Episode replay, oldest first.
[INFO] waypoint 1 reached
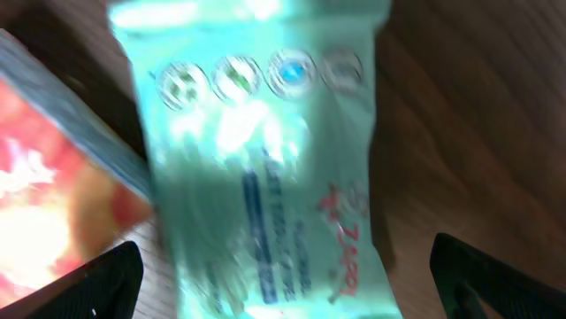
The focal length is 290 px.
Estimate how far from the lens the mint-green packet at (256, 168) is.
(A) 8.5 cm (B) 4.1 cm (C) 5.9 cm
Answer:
A
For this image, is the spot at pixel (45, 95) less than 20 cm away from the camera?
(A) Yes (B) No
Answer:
A
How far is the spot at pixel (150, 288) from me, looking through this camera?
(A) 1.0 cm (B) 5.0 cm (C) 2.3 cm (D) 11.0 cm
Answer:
D
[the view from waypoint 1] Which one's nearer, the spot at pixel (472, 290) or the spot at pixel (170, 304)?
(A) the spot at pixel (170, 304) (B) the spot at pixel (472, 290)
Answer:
B
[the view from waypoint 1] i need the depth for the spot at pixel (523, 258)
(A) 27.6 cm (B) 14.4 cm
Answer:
B
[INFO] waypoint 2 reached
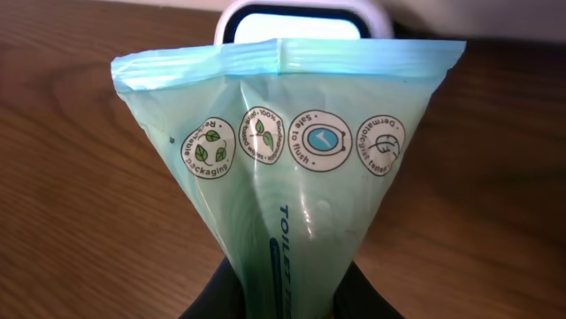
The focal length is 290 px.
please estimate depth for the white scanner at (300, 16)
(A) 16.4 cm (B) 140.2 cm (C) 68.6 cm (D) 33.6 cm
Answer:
A
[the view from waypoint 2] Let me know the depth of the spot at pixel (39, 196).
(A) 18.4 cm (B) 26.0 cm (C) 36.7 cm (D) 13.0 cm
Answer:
B
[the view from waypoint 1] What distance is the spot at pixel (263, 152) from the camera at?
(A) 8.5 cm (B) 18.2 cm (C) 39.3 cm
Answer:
A
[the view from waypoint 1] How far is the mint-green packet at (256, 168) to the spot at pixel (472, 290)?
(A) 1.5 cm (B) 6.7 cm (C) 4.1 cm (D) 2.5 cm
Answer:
B
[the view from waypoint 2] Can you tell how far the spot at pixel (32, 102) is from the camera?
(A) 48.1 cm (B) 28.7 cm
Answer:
B
